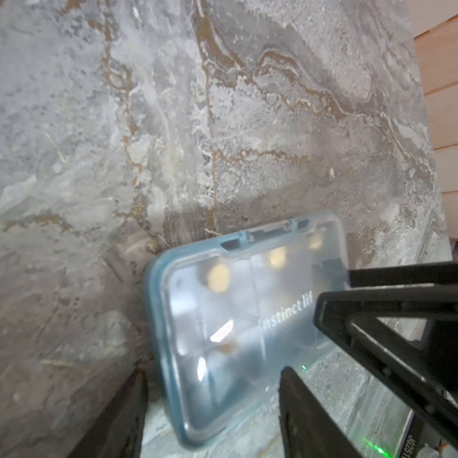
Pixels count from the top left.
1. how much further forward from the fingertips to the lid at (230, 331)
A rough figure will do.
2 centimeters
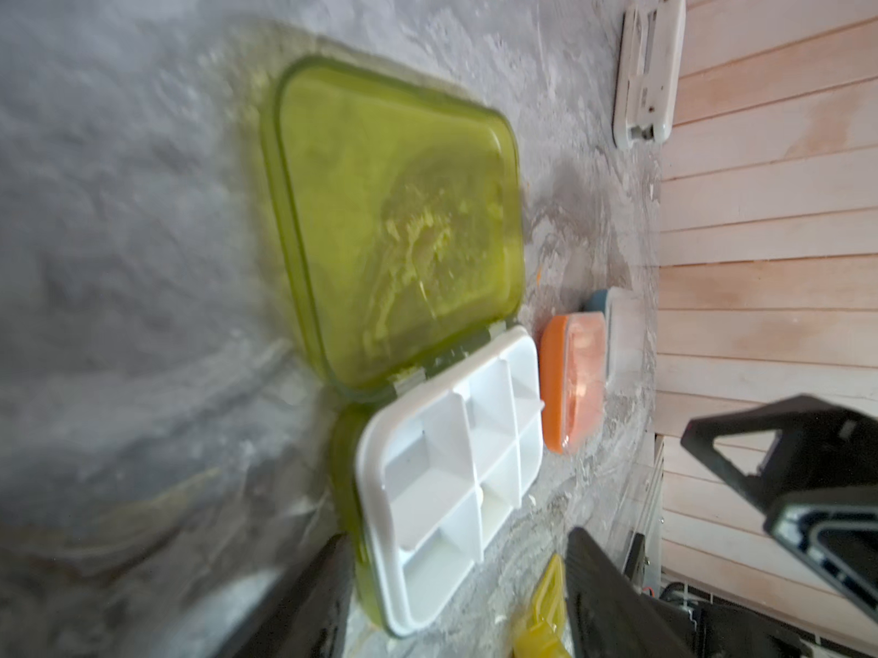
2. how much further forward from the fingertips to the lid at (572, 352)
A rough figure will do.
10 centimeters
